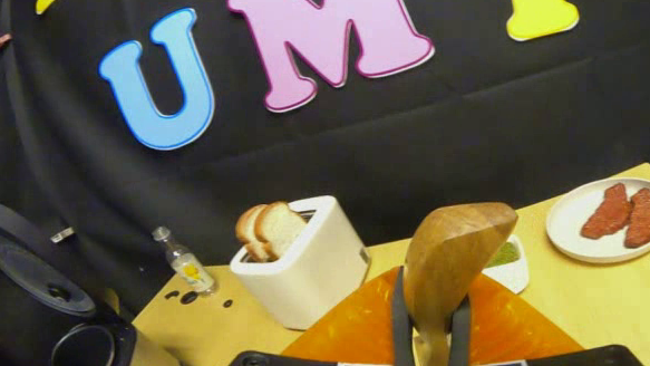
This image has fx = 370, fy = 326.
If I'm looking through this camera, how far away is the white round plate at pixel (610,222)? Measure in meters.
approximately 0.38 meters
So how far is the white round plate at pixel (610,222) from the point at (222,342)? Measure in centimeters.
approximately 66 centimeters
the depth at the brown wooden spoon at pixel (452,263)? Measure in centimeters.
approximately 10 centimeters
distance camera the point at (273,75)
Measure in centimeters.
approximately 67 centimeters
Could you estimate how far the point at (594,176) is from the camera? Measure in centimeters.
approximately 61 centimeters
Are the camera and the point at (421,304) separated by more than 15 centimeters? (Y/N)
N
